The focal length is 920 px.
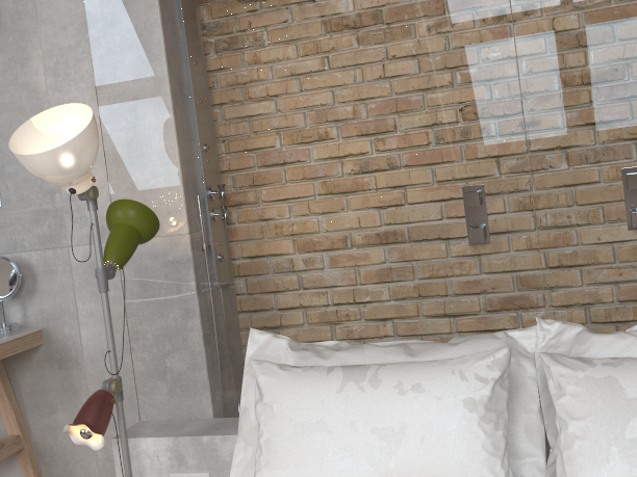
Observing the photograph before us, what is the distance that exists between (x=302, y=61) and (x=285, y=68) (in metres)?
0.06

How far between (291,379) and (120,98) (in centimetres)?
122

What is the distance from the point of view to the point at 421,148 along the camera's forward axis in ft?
9.41

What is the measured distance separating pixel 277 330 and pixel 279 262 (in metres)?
0.23

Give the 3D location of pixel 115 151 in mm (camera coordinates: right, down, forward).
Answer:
(-705, -303, 3156)

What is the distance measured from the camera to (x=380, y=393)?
2413mm

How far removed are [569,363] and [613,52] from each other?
0.93 m

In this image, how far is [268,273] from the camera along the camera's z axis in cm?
305

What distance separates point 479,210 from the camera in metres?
2.84

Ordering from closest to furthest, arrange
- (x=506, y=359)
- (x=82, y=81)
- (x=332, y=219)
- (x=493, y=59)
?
(x=506, y=359) < (x=493, y=59) < (x=332, y=219) < (x=82, y=81)

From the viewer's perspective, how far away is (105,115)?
315 cm

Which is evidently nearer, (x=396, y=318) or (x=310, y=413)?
(x=310, y=413)

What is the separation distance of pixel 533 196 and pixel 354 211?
55 cm

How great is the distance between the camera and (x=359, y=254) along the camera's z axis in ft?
9.70

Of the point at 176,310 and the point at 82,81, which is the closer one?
the point at 176,310

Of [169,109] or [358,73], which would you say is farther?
[169,109]

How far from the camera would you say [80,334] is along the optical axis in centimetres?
399

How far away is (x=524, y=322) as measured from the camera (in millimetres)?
2840

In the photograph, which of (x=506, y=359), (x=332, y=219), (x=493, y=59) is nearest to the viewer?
(x=506, y=359)

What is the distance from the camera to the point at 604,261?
2.76m

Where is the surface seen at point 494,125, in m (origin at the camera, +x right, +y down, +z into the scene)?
(0.53, -0.34, 2.80)

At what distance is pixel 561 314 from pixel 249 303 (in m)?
0.99

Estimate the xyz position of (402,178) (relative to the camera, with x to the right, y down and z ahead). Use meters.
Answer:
(0.26, -0.19, 2.89)
